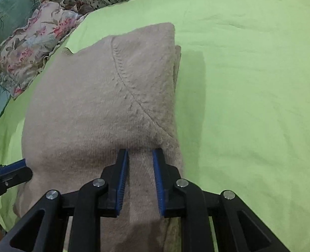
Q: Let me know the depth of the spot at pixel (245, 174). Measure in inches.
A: 4
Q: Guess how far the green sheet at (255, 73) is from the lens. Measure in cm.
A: 15
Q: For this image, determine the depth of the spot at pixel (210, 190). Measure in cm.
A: 12
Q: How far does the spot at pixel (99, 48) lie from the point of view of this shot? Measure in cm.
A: 19
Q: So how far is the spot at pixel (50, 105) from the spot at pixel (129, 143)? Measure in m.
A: 0.12
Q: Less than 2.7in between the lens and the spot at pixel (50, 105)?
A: no
